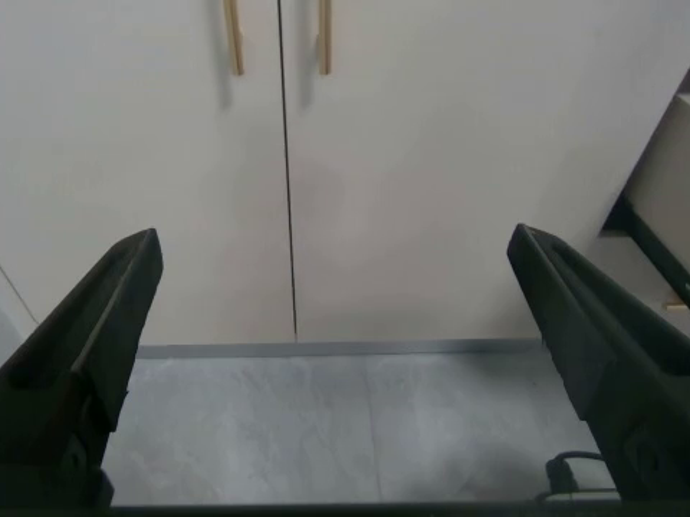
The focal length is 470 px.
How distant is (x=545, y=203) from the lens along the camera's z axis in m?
0.609

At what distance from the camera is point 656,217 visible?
1.891ft

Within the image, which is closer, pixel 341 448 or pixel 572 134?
pixel 572 134

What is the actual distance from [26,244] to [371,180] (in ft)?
1.446

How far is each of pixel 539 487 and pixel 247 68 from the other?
0.713m

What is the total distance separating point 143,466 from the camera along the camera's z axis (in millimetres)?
694

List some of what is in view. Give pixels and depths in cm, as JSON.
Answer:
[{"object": "cabinet doors", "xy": [276, 158], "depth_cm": 52.1}]

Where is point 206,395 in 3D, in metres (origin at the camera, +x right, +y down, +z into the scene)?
(-0.243, 0.239, 0.797)

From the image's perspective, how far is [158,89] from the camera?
45.0cm

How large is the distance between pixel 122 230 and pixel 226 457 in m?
0.392

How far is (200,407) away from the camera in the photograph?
78.0 centimetres

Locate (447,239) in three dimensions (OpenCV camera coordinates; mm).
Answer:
(134, -26, 636)

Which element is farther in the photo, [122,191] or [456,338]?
[456,338]

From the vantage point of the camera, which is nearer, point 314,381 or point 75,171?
point 75,171

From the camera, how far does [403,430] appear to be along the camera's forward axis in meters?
0.779

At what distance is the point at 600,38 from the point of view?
1.543 feet

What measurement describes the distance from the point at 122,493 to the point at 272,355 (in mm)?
328

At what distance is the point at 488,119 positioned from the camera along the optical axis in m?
0.518
